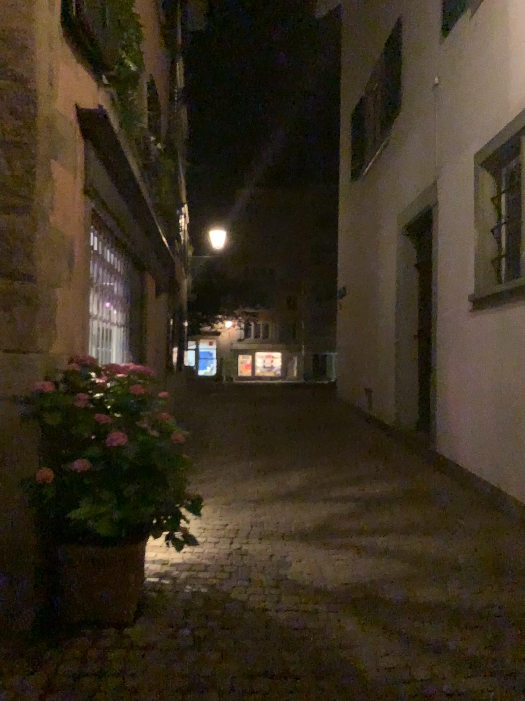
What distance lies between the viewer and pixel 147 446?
305 centimetres

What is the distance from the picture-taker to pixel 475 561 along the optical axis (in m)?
3.79

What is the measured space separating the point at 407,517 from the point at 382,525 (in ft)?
0.97

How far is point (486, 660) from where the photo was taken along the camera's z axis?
270 cm

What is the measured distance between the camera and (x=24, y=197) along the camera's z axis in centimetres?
284

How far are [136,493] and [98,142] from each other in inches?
86.0

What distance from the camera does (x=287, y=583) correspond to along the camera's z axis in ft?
11.4

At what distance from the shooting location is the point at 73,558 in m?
2.85

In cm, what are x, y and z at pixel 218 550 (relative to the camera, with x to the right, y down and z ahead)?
(-29, 140, 395)

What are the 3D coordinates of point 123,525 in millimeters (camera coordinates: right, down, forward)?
(-661, 873, 2799)

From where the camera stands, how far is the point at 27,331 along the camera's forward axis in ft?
9.43

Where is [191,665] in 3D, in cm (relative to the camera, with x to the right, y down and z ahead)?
(-31, 142, 258)

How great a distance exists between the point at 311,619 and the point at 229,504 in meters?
2.01

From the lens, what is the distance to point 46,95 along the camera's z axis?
299cm

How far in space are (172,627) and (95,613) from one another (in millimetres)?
393

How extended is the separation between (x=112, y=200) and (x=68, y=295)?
1.06 meters

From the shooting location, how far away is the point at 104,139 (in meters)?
3.73

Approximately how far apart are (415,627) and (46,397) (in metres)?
2.17
